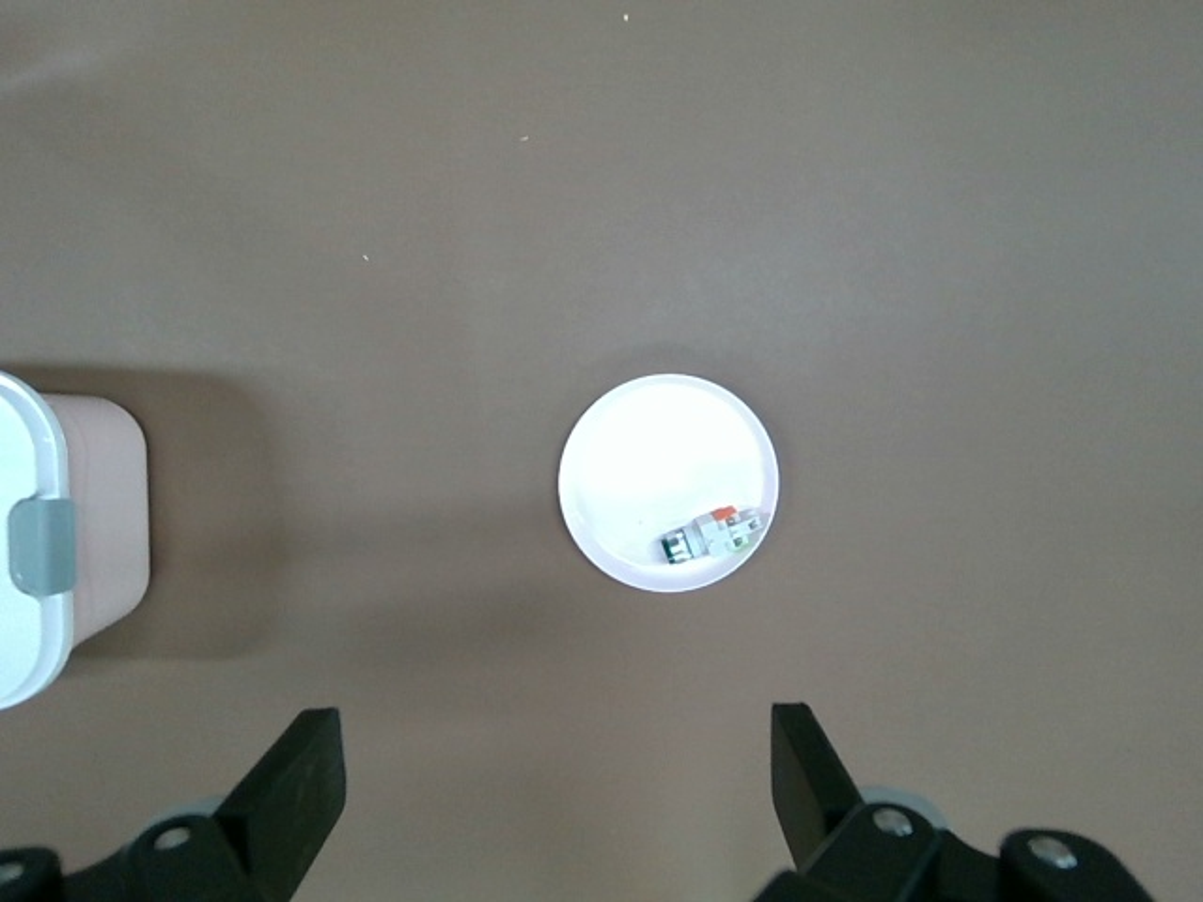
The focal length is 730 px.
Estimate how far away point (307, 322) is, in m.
0.624
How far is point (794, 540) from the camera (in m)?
0.633
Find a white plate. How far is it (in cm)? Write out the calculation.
Pixel: (670, 450)
Endpoints: (559, 482), (777, 482)
Apparent span = 777 - 559 = 218 px
Physical span ≈ 18.5 cm
Depth = focal length × physical span / apparent span = 730 × 18.5 / 218 = 61.9 cm
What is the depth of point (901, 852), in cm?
9.7
